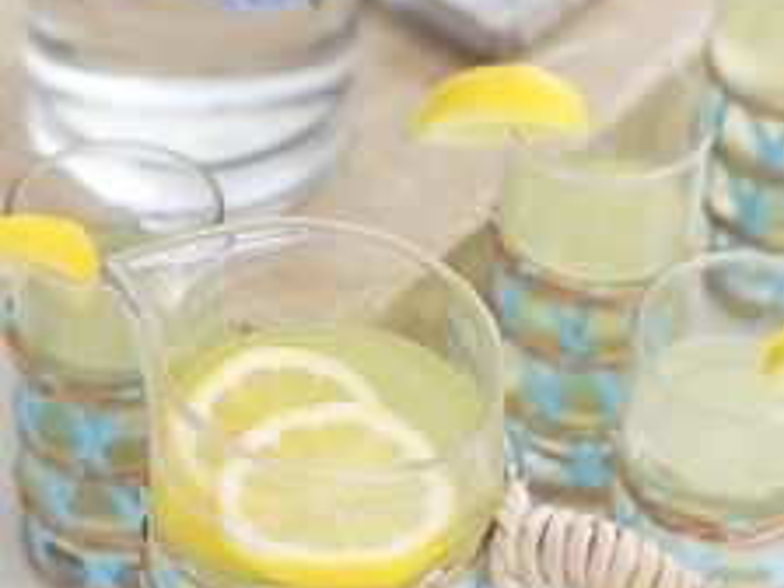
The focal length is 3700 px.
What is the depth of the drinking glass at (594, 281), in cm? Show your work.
Edge pixels: (640, 73), (597, 500)
Physical size ≈ 16.9 cm
Apparent size = √((640 - 597)² + (500 - 73)²) = 429 px
Distance = focal length × physical size / apparent size = 3700 × 16.9 / 429 = 145.8 cm
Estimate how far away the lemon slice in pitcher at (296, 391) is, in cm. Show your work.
Edge pixels: (186, 403), (365, 381)
Physical size ≈ 6.2 cm
Apparent size = √((365 - 186)² + (403 - 381)²) = 180 px
Distance = focal length × physical size / apparent size = 3700 × 6.2 / 180 = 127.4 cm
